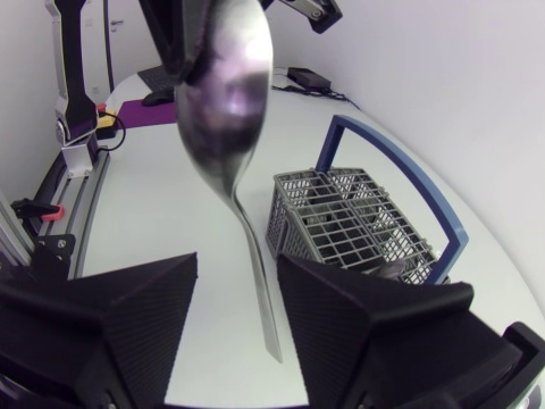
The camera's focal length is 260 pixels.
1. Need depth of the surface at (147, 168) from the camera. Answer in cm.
The distance between the lens and the surface at (147, 168) is 50.0 centimetres.
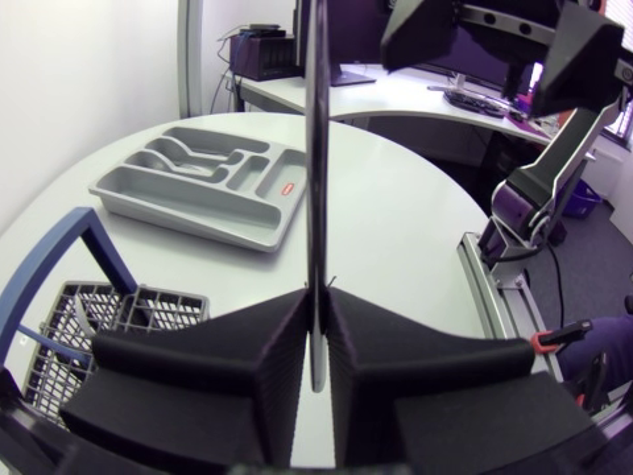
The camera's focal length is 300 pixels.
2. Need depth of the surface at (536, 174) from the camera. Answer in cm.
The distance between the lens and the surface at (536, 174) is 30.6 centimetres.
